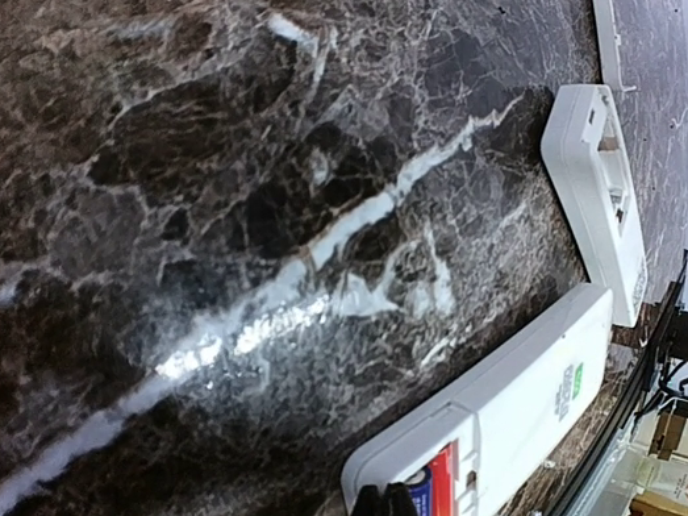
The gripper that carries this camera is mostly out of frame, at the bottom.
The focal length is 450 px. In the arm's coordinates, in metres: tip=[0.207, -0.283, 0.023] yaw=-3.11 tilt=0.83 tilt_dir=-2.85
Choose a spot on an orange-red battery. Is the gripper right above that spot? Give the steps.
Orange-red battery: pixel (442, 464)
Spot straight below the gripper: (346, 477)
Gap right in the image ~ 0.020 m
Gap up in the image ~ 0.001 m
Image right, in the arm's axes = (cos(yaw), sin(yaw)) = (cos(-3.11), sin(-3.11)) = (-1.000, -0.032)
Image up, in the arm's axes = (-sin(yaw), cos(yaw)) = (0.032, -1.000)
Move = gap right * image right + gap up * image up = 0.020 * (-1.000, -0.032) + 0.001 * (0.032, -1.000) = (-0.020, -0.002) m
Goal = tip + move = (0.207, -0.283) + (-0.020, -0.002) = (0.187, -0.285) m
Distance to move = sqrt((-0.020)**2 + (-0.002)**2) = 0.02010 m
Lined up (within 0.02 m)? 0.02010 >= 0.02, so no
